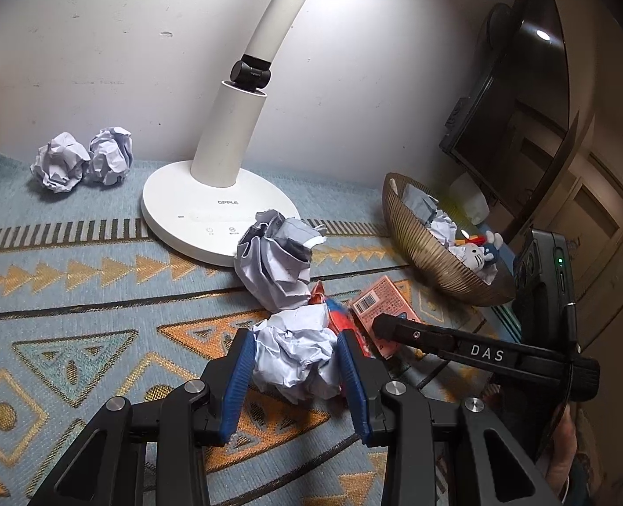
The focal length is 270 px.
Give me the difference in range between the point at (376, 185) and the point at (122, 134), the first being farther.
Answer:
31.4 cm.
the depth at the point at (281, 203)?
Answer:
28.4 cm.
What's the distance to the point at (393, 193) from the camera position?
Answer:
31.5 cm.
